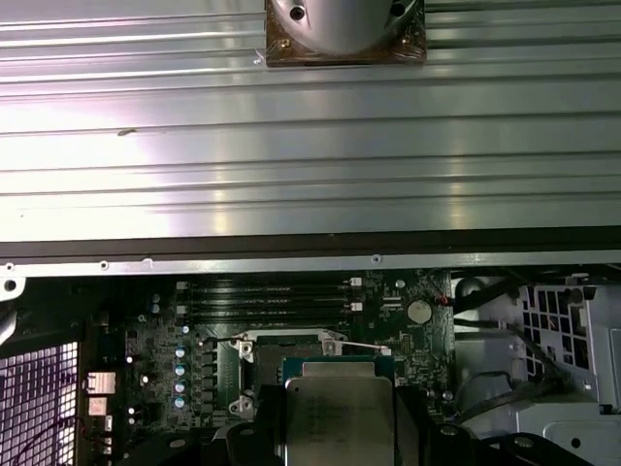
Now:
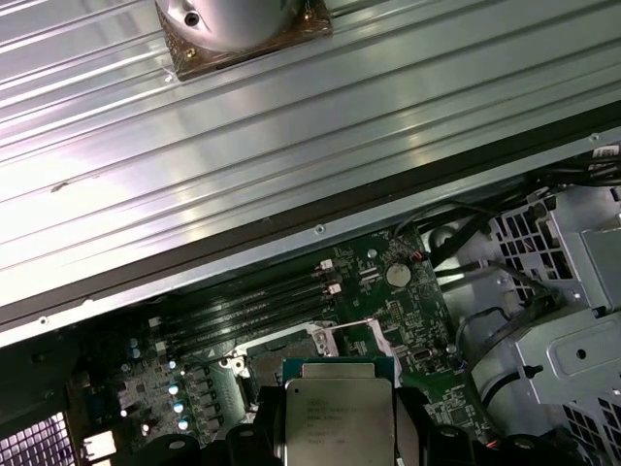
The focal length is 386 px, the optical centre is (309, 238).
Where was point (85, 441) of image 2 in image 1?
[90, 374]
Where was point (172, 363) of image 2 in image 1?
[186, 328]
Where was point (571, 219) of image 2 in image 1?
[604, 315]
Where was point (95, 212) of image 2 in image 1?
[153, 165]
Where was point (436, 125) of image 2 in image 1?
[495, 180]
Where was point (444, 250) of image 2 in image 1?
[469, 302]
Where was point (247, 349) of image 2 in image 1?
[258, 337]
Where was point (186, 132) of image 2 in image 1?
[258, 116]
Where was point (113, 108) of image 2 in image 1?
[197, 73]
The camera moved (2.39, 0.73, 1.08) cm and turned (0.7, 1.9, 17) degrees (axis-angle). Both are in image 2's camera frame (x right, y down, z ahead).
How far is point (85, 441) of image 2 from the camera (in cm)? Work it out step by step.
Match in image 1: (90, 374)
Lens distortion: small
With the camera's turn undone = (90, 374) rotated by (-0.7, -1.9, -17) degrees = (123, 443)
Parallax in x = 123 − 85 = 38 px
Pixels from centre = 123 − 309 = -186 px
Depth = (focal length × move right − pixels from centre × move ahead) ÷ parallax = (386 × 2.39 − (-186) × 1.08) ÷ 38 = (922.54 − (-200.88)) ÷ 38 = 1123.42 ÷ 38 = 29.6 cm
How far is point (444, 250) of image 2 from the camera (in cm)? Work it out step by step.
Match in image 1: (469, 302)
Lens distortion: small
With the camera's turn undone = (469, 302) rotated by (-0.7, -1.9, -17) degrees = (467, 259)
Parallax in x = 467 − 444 = 23 px
Pixels from centre = 467 − 309 = 158 px
Depth = (focal length × move right − pixels from centre × move ahead) ÷ parallax = (386 × 2.39 − 158 × 1.08) ÷ 23 = (922.54 − 170.64) ÷ 23 = 751.9 ÷ 23 = 32.7 cm
